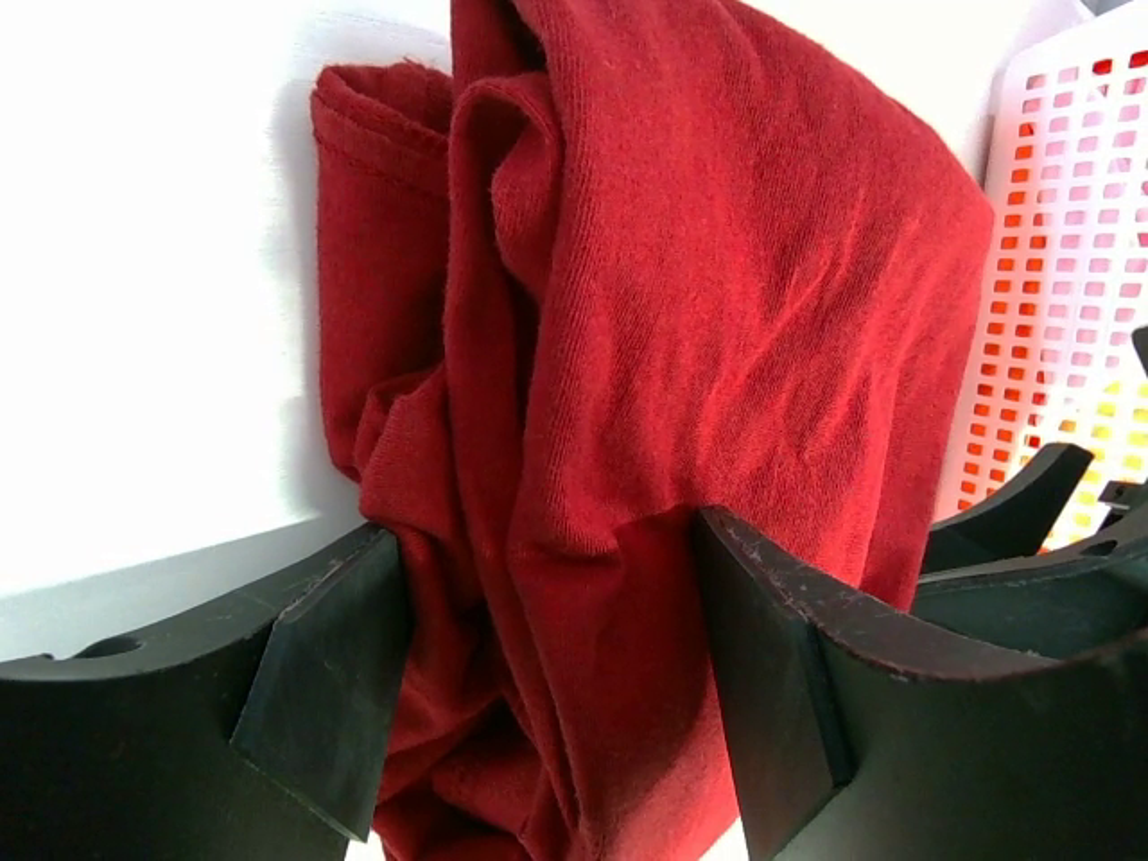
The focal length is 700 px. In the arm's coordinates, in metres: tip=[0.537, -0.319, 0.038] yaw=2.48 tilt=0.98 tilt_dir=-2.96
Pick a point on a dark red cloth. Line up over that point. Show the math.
Dark red cloth: at (652, 268)
Going straight down, the gripper lands at: (551, 517)
Offset right in the image ≈ -0.009 m (as if seen from straight overhead; perspective puts the point's pixel right of the landing spot)
Offset up in the image ≈ 0.050 m
Image right, in the arm's axes = (cos(yaw), sin(yaw)) = (cos(2.48), sin(2.48)) = (-0.789, 0.614)
Image up, in the arm's axes = (-sin(yaw), cos(yaw)) = (-0.614, -0.789)
Move = offset right · image right + offset up · image up = -0.009 · (-0.789, 0.614) + 0.050 · (-0.614, -0.789) = (-0.024, -0.045) m
Goal = tip + move = (0.537, -0.319) + (-0.024, -0.045) = (0.513, -0.364) m
Distance to move = √((-0.024)² + (-0.045)²) = 0.051 m
Lined up before moving (within 0.02 m)? 0.051 ≥ 0.02, so no
